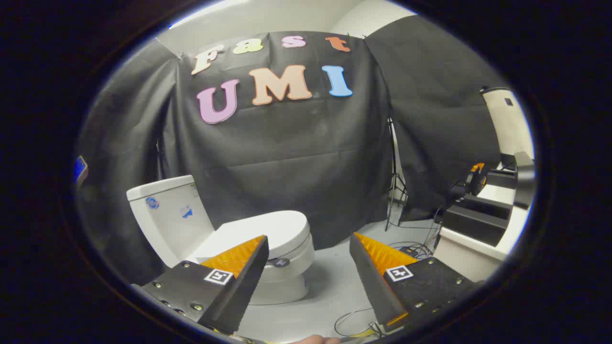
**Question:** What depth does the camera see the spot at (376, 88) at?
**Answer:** 90.9cm

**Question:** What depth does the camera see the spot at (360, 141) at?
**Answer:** 91.0cm

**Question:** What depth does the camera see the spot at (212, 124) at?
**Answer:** 77.2cm

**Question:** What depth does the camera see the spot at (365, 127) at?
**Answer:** 90.5cm

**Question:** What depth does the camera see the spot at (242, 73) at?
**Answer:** 73.2cm

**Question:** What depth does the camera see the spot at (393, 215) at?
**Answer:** 120.8cm

